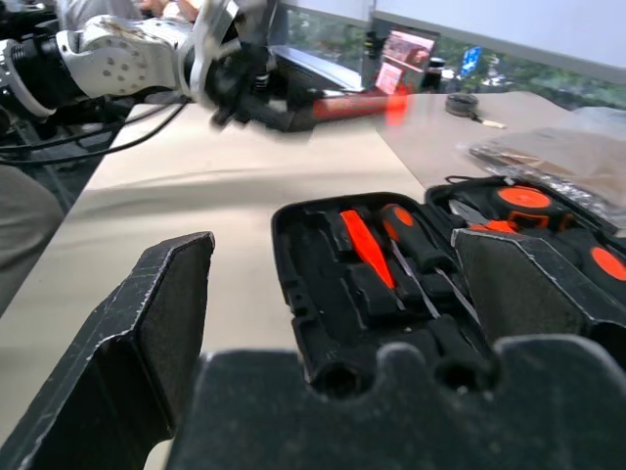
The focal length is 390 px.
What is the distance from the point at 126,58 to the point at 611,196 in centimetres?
51.7

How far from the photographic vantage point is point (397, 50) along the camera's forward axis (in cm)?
100.3

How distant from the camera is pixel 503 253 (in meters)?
0.079

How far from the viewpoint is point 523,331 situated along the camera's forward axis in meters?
0.072

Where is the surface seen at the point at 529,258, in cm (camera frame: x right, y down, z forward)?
(4.1, 0.5, 7.0)

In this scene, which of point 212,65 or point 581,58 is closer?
point 212,65

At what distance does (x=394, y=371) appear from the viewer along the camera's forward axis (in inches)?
1.93

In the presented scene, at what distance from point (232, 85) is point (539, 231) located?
0.294 m

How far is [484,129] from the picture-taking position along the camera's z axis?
0.684m

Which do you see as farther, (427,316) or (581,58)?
(581,58)

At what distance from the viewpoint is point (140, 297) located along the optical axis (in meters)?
0.063

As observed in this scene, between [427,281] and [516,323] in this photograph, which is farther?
[427,281]

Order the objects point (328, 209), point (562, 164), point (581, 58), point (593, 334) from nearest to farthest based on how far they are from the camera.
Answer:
point (593, 334) < point (328, 209) < point (562, 164) < point (581, 58)

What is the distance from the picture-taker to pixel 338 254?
0.323 m

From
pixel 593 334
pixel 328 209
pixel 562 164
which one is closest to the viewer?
pixel 593 334

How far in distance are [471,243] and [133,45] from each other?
33.3 centimetres

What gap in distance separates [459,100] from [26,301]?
0.732 metres

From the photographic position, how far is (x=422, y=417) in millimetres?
43

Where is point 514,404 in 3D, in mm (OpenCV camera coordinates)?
(24, 20, 44)

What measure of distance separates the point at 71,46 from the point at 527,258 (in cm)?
38.1

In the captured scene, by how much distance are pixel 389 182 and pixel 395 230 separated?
0.178 meters

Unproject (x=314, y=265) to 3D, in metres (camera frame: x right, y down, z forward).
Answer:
(0.005, 0.027, 0.318)

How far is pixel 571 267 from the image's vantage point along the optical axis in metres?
0.068
